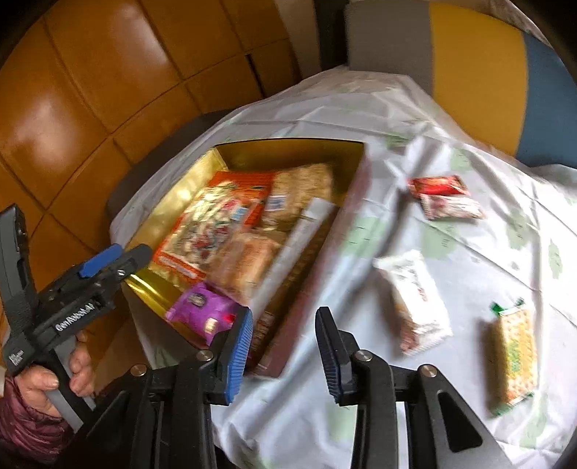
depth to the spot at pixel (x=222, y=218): 29.2 cm
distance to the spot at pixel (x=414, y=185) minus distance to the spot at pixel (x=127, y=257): 9.6 cm
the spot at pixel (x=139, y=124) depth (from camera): 67.0 cm
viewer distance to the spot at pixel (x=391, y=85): 51.3 cm
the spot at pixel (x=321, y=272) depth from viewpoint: 17.3 cm
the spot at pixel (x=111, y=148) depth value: 61.6 cm
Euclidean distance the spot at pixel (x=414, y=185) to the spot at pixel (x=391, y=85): 50.0 cm
